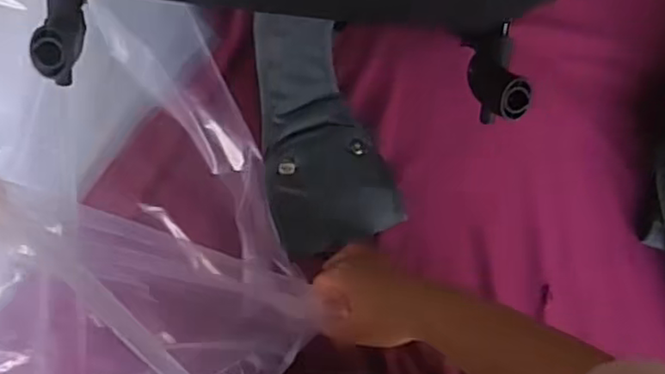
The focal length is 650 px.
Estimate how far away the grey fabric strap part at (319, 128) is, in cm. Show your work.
Endpoints: (260, 13), (339, 250)
Actual size ≈ 24.7 cm
Size in the image = √((339 - 260)² + (250 - 13)²) = 250 px
Depth = focal length · actual size / size in the image = 650 · 24.7 / 250 = 64.2 cm
